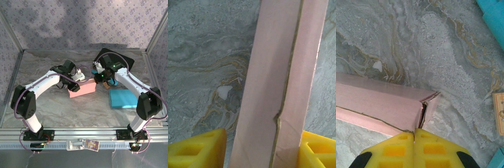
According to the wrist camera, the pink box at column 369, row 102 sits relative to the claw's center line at 1.1 cm up.
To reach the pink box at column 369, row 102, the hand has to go left.
